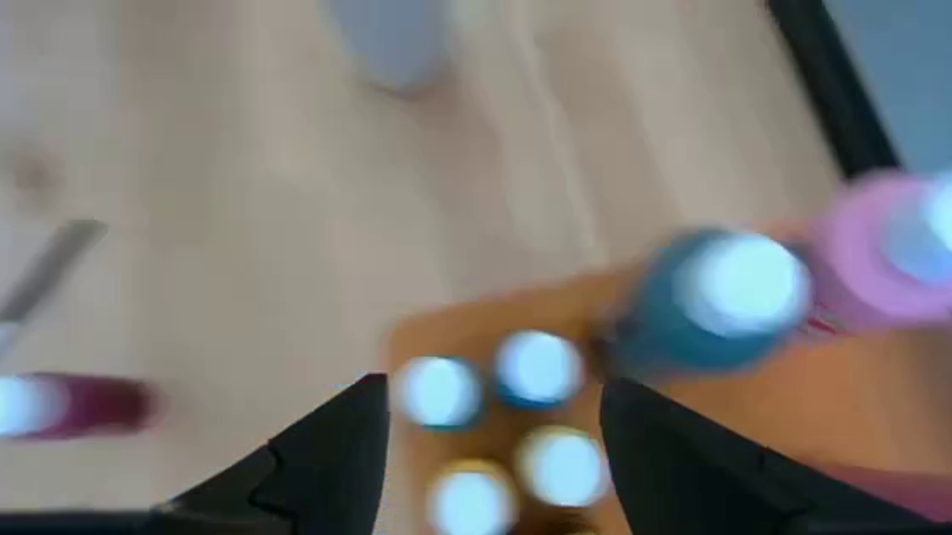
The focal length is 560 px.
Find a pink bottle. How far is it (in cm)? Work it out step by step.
Location: (903, 251)
Opposite edges: (895, 173), (904, 327)
Apparent size = sqrt((904 - 895)^2 + (327 - 173)^2) = 154 px
Physical size ≈ 5.1 cm
Distance = focal length * physical size / apparent size = 560 * 5.1 / 154 = 18.5 cm
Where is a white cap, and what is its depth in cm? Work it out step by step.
Location: (743, 283)
Opposite edges: (743, 234), (743, 335)
Apparent size = 335 - 234 = 101 px
Physical size ≈ 2.9 cm
Distance = focal length * physical size / apparent size = 560 * 2.9 / 101 = 16.1 cm
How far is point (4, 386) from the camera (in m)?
0.239
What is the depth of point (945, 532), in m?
0.042
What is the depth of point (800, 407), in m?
0.303
